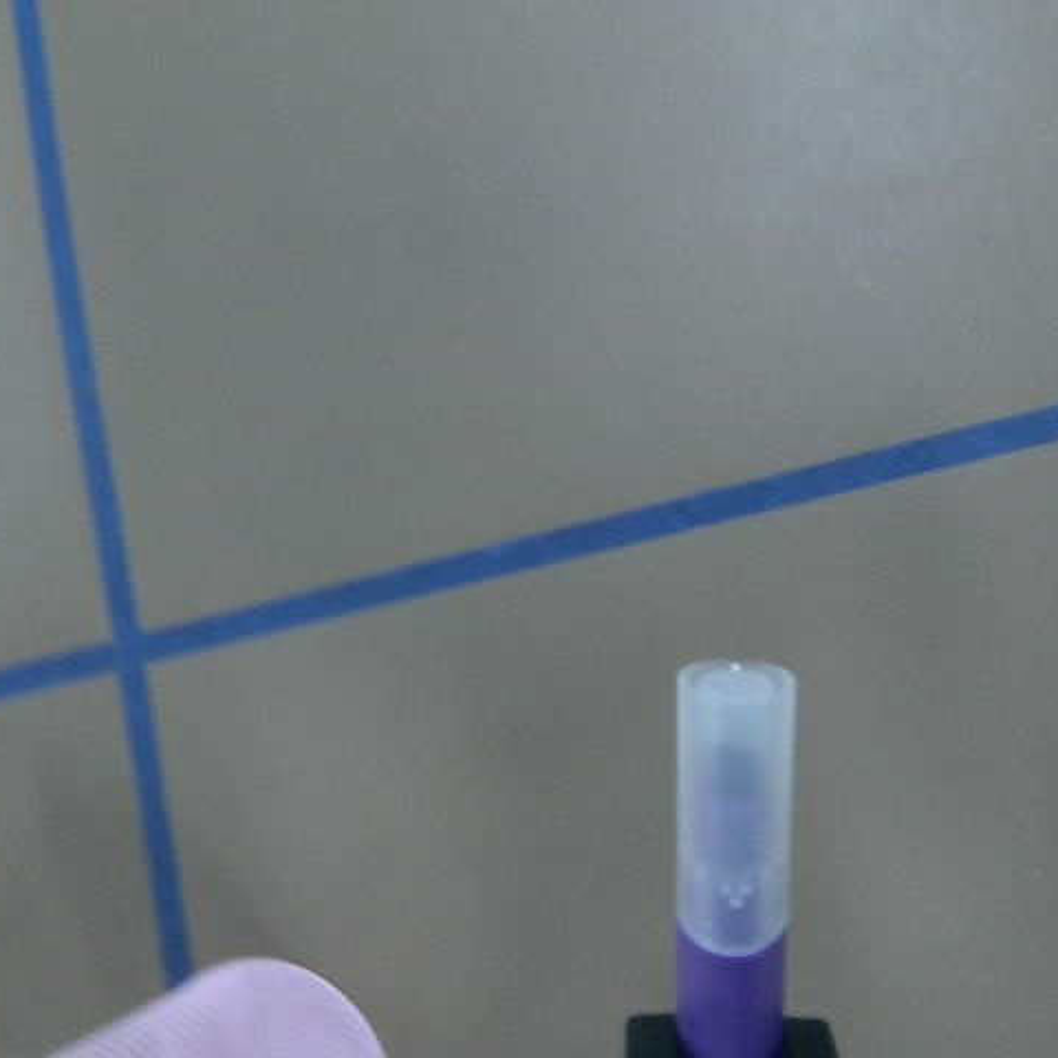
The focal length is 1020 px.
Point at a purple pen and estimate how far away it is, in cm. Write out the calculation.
Location: (732, 704)
Endpoints: (677, 859), (787, 859)
Size in pixels = 787 − 677 = 110 px
Real size ≈ 1.6 cm
Distance = focal length × real size / size in pixels = 1020 × 1.6 / 110 = 14.8 cm
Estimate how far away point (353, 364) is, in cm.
32.3
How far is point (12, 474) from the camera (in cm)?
33.8
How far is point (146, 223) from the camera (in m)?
0.340
